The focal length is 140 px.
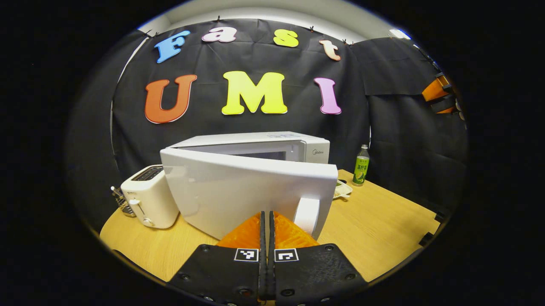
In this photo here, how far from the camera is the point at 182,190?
0.209 meters

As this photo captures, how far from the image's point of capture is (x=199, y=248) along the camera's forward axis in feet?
0.197

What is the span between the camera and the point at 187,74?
484mm

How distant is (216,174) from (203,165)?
2.4cm

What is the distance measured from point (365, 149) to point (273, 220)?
534 millimetres

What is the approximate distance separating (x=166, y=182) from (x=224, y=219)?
23.2 centimetres

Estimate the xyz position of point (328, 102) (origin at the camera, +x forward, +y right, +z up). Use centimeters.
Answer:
(71.6, 34.8, 36.2)

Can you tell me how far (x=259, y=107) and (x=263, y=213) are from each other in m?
0.623

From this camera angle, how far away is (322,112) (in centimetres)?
72.1

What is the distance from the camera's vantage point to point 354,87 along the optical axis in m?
0.745

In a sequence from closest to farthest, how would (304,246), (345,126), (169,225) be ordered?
1. (304,246)
2. (169,225)
3. (345,126)

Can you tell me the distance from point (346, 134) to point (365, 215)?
2.137ft

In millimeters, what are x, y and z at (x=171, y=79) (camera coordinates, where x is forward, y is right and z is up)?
(454, -521, 450)

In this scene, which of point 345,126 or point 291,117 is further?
point 345,126

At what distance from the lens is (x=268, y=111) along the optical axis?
0.669 m

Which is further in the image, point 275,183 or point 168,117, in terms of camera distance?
point 168,117

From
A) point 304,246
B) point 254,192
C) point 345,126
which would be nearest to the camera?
point 304,246

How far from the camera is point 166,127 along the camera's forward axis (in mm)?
504

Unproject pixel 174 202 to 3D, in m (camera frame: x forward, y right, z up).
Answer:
(0.306, -0.288, -0.160)

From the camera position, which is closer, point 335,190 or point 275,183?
point 275,183

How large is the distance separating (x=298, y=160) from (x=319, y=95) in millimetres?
598

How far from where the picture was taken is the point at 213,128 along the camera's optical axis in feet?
1.963

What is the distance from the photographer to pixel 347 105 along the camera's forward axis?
76.6cm
